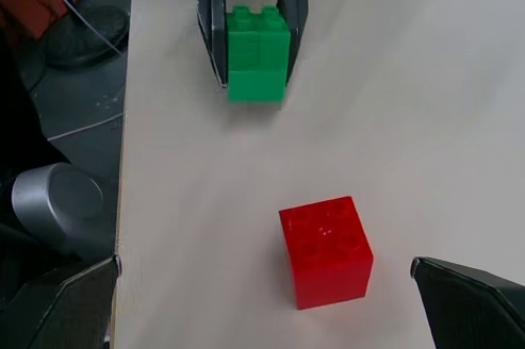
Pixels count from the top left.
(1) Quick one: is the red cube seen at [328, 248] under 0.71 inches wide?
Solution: Nope
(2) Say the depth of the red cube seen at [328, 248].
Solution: 6.1 inches, roughly.
